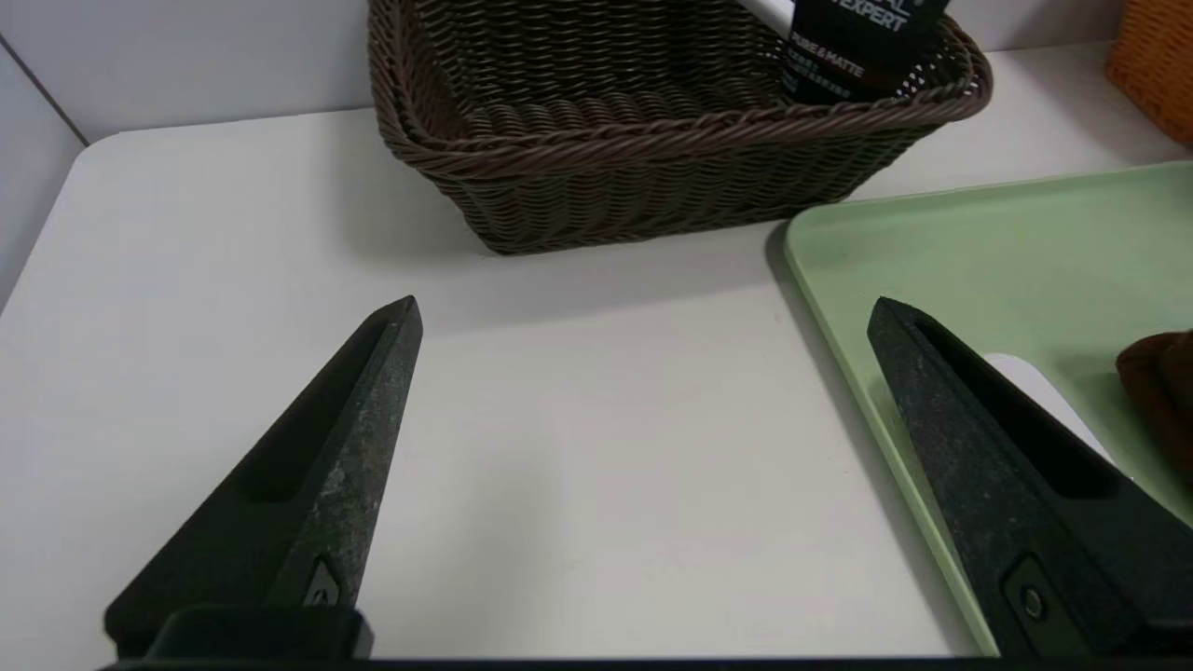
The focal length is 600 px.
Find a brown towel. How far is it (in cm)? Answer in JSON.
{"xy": [1158, 360], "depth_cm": 27.3}
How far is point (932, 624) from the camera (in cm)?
23.5
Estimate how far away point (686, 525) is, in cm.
25.7
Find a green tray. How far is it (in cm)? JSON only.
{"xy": [1046, 264], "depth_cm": 34.4}
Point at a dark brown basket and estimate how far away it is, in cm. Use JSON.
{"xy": [524, 85], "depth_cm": 41.1}
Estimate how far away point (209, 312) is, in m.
0.32
